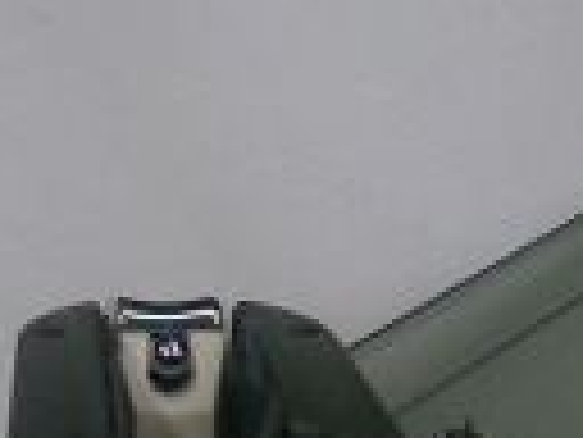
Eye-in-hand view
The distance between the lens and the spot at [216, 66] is 270 millimetres.
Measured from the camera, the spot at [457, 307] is 234 millimetres away.
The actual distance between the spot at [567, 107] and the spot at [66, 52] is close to 131 millimetres.
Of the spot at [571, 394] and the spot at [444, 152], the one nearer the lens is the spot at [571, 394].
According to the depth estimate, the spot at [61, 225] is 235 millimetres from the camera.
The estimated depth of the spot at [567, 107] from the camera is 281 millimetres.
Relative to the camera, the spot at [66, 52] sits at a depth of 264 millimetres.
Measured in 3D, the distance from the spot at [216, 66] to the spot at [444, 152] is 62 millimetres.
